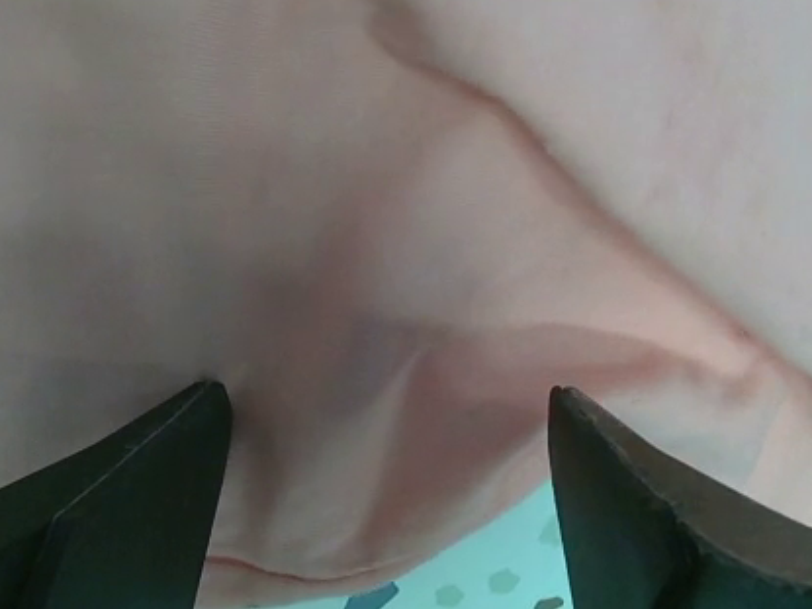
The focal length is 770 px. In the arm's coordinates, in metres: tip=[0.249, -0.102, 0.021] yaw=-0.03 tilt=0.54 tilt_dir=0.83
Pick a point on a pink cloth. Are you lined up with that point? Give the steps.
Pink cloth: pixel (400, 116)
Spot straight below the gripper: (364, 365)
Error right in the image: about 0.008 m
Error up in the image: about 0.051 m
Image right, in the arm's axes = (cos(yaw), sin(yaw)) = (cos(-0.03), sin(-0.03)) = (1.000, -0.030)
Image up, in the arm's axes = (-sin(yaw), cos(yaw)) = (0.030, 1.000)
Move = error right * image right + error up * image up = 0.008 * (1.000, -0.030) + 0.051 * (0.030, 1.000) = (0.010, 0.051) m
Goal = tip + move = (0.249, -0.102) + (0.010, 0.051) = (0.259, -0.051) m
Distance to move = sqrt(0.010^2 + 0.051^2) = 0.052 m
Lined up (within 0.02 m)? 0.052 >= 0.02, so no
